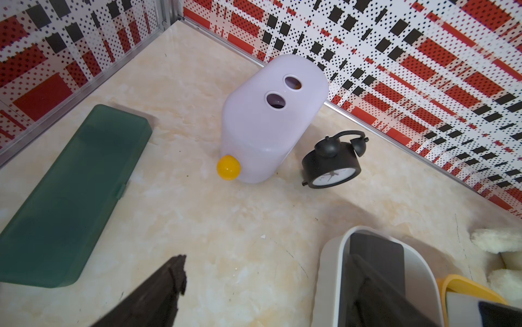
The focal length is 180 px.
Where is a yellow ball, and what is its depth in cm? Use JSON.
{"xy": [229, 166], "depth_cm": 22.8}
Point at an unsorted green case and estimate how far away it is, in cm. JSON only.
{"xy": [49, 236], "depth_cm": 18.3}
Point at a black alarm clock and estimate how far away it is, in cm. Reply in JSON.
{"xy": [330, 165], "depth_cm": 27.0}
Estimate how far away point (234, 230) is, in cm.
26.4
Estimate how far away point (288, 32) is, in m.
0.399
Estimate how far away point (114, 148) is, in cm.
23.5
